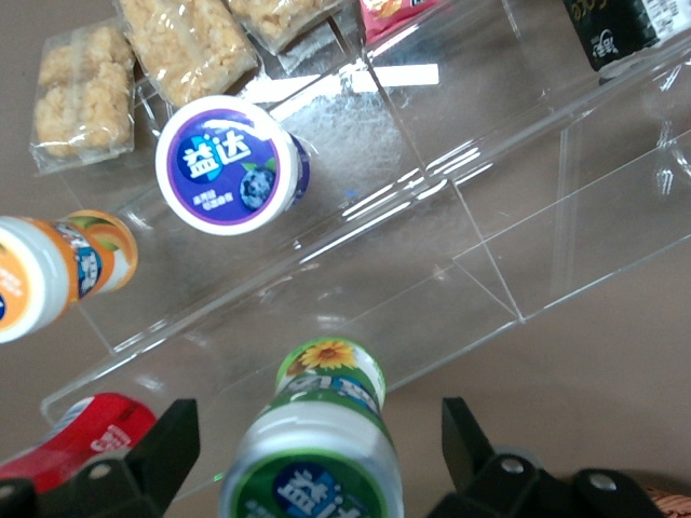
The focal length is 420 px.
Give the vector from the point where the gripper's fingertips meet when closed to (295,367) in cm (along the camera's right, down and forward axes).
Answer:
(-1.4, -0.8, 2.1)

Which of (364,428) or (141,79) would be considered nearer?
(364,428)

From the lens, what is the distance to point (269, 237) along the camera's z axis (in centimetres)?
33.8

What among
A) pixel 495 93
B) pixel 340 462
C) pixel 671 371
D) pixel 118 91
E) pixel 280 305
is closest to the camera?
pixel 340 462

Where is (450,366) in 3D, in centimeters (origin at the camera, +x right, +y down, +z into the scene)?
(8.6, 9.1, 35.5)

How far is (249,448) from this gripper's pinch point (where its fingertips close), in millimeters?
38

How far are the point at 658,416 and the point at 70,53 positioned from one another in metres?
0.545

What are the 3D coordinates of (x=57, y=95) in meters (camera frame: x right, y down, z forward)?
(-0.201, -0.113, 0.284)

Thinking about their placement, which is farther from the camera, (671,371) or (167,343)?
(671,371)

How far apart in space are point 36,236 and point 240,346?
102 millimetres

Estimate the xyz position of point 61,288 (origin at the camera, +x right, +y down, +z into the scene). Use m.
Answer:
(-0.129, 0.013, 0.184)

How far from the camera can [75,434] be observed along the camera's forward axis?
17.3cm

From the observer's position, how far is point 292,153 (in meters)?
0.166

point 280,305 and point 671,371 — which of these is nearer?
point 280,305

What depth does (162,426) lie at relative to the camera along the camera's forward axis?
0.118 m

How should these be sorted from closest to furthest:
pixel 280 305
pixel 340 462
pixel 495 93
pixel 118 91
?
pixel 340 462 → pixel 280 305 → pixel 118 91 → pixel 495 93

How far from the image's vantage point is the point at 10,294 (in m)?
0.175

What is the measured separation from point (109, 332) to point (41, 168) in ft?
0.483

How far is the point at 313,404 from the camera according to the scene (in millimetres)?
134

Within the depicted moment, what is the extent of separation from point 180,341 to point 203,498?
258mm

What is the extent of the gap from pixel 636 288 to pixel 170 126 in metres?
0.359

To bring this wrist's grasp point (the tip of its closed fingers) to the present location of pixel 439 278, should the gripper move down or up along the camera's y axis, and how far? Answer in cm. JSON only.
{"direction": "up", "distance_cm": 4.4}

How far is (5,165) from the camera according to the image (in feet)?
1.110

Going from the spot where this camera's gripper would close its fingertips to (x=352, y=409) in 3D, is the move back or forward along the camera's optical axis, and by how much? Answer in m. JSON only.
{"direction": "back", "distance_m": 0.021}

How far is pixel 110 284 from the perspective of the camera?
236mm

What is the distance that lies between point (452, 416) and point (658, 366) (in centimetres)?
32.0

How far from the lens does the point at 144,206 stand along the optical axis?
0.337m
